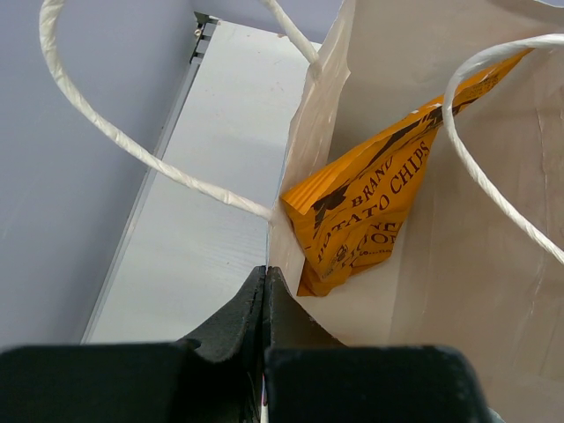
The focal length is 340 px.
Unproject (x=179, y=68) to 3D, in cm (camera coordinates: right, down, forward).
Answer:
(-14.8, -19.9, 46.6)

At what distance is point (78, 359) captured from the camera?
0.107ft

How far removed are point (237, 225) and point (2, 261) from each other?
0.22 m

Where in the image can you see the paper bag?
(423, 290)

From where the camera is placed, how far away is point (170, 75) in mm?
455

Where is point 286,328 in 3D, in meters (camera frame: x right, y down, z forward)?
(0.000, 0.027, 0.083)

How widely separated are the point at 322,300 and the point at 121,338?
0.23 metres

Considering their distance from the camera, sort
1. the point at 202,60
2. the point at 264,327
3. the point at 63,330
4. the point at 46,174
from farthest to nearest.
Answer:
the point at 202,60
the point at 63,330
the point at 46,174
the point at 264,327

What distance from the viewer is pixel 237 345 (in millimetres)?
70

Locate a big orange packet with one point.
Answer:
(365,207)

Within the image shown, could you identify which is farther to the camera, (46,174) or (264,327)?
(46,174)

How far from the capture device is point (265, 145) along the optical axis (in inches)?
16.83

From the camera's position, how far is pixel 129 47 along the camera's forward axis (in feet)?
1.24

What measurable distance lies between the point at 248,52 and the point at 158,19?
4.56 inches

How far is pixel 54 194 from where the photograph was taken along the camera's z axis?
328 mm

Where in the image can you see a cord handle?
[151,159]

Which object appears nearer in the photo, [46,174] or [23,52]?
[23,52]

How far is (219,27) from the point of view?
18.60 inches

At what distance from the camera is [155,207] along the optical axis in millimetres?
413

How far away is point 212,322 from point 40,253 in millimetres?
327
